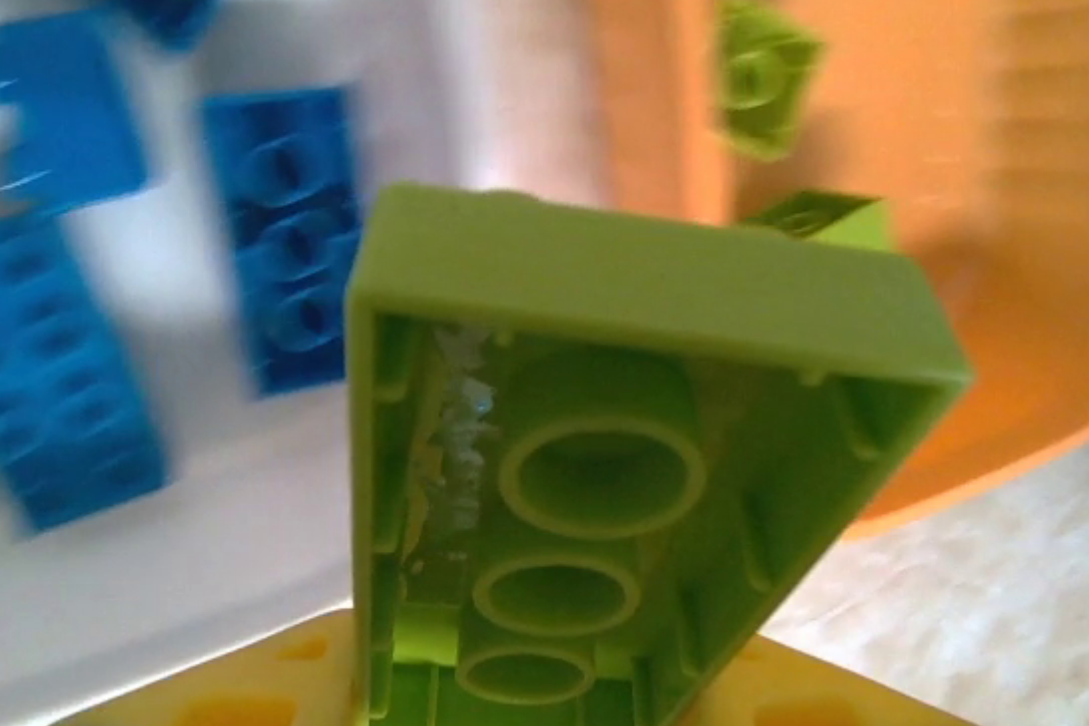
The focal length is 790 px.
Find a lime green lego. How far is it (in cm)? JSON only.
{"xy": [623, 419], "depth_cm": 5.1}
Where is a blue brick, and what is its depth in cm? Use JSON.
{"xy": [40, 389], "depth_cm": 15.8}
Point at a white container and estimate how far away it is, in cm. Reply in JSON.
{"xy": [14, 631], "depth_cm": 15.1}
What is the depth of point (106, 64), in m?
0.136
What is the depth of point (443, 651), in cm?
8.3
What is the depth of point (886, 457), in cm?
4.8
